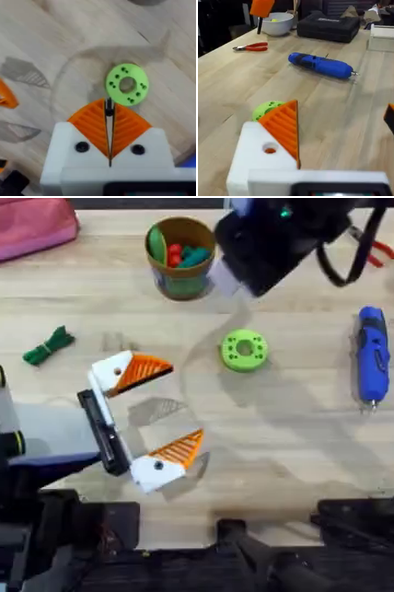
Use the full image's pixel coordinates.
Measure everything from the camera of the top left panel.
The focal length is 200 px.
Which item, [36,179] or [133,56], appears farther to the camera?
[36,179]

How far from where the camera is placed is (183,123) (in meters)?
0.450

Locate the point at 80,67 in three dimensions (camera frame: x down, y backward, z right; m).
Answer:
(-0.064, -0.415, -0.035)

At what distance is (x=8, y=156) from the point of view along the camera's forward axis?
45.2cm

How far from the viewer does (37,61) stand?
410 mm

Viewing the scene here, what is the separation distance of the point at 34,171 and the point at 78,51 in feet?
0.948

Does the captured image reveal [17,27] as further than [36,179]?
No

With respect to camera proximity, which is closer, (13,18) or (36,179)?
(13,18)

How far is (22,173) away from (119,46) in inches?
14.14

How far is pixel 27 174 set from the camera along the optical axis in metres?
0.464

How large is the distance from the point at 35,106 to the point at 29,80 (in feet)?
0.186

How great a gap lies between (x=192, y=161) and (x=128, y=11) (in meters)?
0.351

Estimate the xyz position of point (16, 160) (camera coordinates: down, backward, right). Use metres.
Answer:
(0.142, -0.455, -0.183)

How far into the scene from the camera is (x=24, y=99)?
16.73 inches

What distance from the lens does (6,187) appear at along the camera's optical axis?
421mm

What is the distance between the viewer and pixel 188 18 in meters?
0.402

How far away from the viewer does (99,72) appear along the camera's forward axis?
418 mm

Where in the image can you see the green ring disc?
(127, 90)
